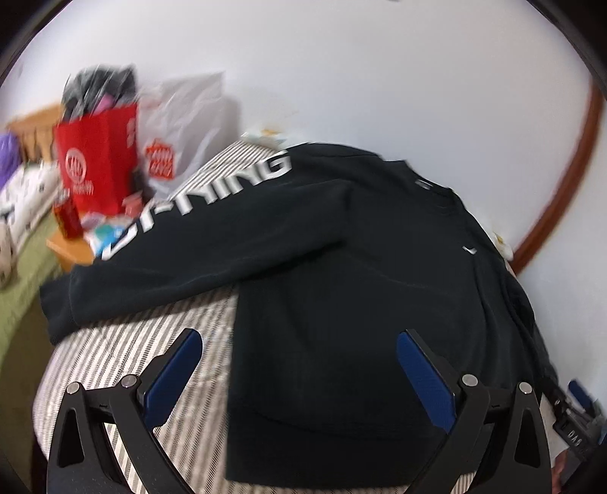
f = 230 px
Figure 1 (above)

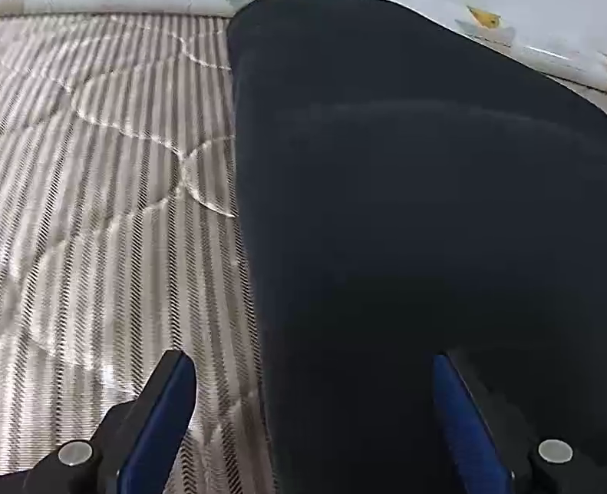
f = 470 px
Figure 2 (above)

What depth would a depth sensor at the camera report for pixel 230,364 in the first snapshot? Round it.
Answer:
6 inches.
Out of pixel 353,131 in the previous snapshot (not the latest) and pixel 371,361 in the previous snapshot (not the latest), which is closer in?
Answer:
Pixel 371,361 in the previous snapshot (not the latest).
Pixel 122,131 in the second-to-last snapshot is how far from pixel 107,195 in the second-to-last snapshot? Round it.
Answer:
6 inches.
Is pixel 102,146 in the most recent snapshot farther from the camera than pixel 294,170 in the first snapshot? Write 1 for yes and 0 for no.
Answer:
0
